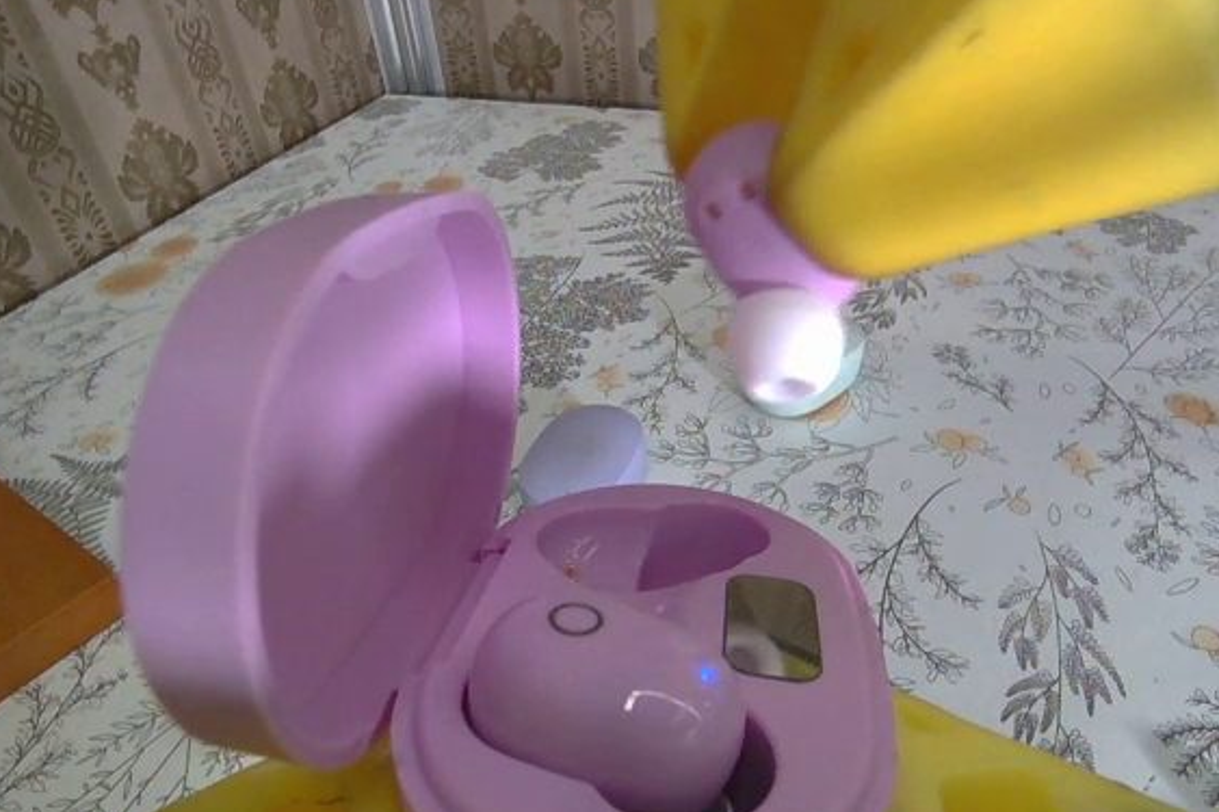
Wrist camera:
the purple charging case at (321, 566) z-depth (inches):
2.7
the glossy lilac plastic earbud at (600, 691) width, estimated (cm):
1.3
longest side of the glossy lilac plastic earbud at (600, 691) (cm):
2.0
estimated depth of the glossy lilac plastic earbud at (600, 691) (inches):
2.3
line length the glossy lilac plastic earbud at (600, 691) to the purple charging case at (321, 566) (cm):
2.6
